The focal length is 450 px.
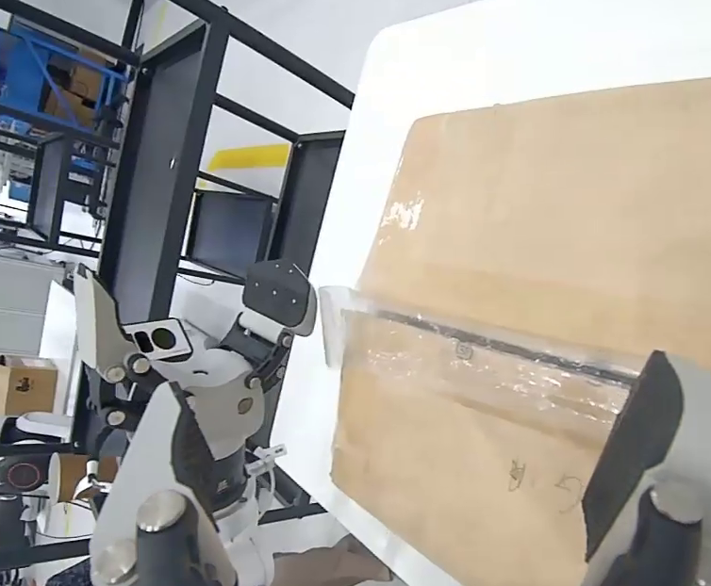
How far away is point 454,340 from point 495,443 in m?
0.057

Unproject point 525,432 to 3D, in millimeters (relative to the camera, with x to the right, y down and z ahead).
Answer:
(76, 67, 195)

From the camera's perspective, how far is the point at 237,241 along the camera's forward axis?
194.0cm

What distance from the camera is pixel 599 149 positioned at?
0.627 feet

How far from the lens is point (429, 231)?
10.28 inches

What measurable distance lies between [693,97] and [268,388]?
278 mm

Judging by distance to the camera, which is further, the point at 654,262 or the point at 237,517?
the point at 237,517

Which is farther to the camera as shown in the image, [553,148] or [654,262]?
[553,148]

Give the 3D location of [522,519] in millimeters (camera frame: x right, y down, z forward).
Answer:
(74, 105, 189)

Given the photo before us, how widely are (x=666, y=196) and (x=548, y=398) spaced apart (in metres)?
0.097

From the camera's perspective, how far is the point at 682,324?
0.153 metres

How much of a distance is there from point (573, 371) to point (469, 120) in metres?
0.152

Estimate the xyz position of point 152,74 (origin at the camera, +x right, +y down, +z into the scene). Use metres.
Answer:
(-0.359, -0.376, 0.881)

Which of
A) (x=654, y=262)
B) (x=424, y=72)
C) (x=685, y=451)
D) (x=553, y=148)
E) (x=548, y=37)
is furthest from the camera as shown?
(x=424, y=72)

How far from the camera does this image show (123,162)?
0.864 m

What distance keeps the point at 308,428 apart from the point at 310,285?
33.5 cm

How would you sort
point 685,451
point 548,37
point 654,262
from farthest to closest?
point 548,37 → point 654,262 → point 685,451

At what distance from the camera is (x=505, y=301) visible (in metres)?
0.215

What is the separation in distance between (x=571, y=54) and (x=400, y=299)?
291 millimetres

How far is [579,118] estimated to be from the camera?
8.01 inches

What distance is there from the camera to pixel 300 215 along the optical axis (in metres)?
1.067

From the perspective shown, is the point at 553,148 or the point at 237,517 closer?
the point at 553,148

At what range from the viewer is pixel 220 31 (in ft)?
2.189
